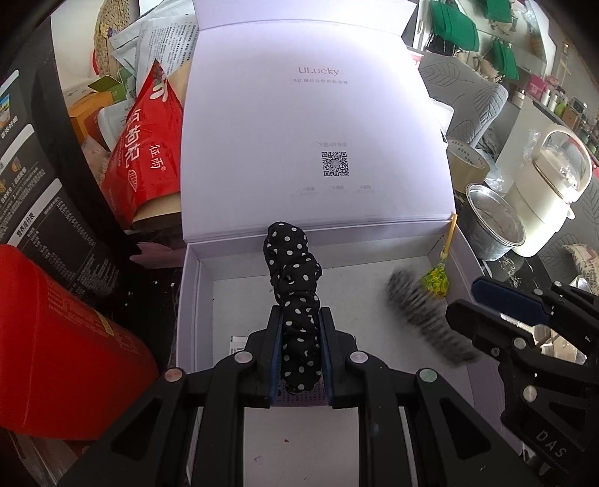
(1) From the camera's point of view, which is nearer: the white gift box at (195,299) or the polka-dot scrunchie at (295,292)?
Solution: The polka-dot scrunchie.
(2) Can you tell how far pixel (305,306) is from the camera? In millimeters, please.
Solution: 113 millimeters.
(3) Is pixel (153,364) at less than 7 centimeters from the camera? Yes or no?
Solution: No.
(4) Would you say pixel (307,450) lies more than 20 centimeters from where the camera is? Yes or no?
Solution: No.
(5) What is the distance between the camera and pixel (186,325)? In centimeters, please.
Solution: 12.3 centimeters.
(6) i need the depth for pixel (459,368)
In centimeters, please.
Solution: 14.7 centimeters.
